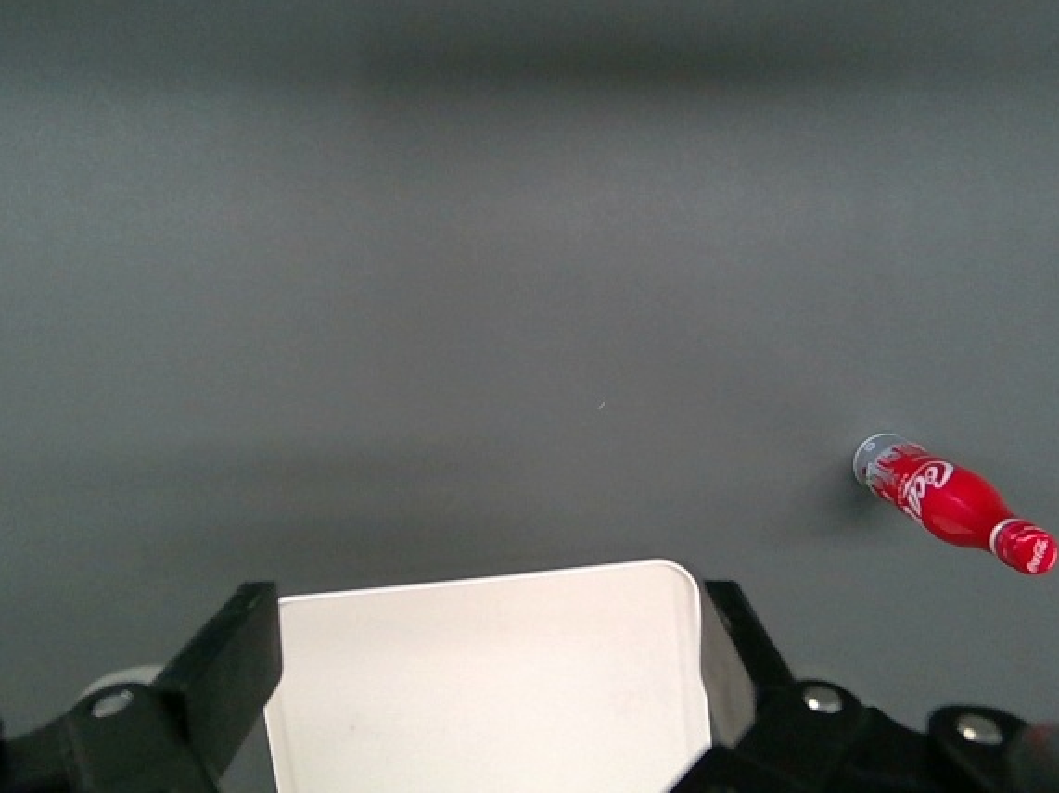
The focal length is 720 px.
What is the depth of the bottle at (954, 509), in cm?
49.0
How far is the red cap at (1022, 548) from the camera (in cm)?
42.3
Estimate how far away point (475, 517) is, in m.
0.59
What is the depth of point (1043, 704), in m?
0.62
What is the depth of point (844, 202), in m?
0.57
